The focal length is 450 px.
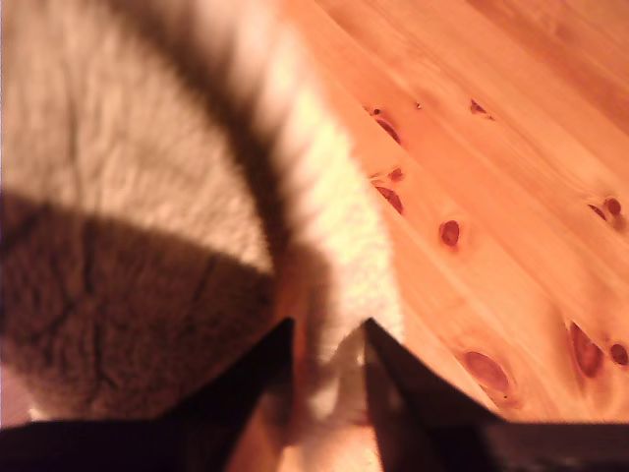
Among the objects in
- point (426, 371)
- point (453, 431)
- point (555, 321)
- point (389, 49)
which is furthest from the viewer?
point (389, 49)

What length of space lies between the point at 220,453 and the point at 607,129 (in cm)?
48.0

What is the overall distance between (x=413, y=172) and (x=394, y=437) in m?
0.318

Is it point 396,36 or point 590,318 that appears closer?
point 590,318

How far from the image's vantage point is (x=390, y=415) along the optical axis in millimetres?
98

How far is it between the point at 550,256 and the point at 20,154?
0.364 metres

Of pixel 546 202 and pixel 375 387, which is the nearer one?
pixel 375 387

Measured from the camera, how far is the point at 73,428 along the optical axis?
5.7 centimetres

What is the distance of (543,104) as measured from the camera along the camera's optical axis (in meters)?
0.434

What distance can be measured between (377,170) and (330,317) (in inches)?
10.91

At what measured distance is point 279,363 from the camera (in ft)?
0.342

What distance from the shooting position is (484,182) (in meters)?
0.392

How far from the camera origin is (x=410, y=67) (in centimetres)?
44.2

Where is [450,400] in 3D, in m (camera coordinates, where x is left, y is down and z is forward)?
(-0.025, 0.031, 0.085)

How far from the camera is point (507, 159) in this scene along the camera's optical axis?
1.326 ft

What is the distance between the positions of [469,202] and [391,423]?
1.032ft

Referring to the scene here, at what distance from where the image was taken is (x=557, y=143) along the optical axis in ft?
1.366

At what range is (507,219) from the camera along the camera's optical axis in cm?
37.8

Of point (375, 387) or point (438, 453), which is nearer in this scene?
point (438, 453)

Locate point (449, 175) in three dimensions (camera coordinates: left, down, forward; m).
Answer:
(-0.113, -0.053, 0.393)

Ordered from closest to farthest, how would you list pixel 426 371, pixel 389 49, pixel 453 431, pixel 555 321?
pixel 453 431
pixel 426 371
pixel 555 321
pixel 389 49

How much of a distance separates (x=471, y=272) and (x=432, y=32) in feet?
0.860

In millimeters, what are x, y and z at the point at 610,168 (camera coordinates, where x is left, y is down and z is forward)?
(-263, -61, 408)
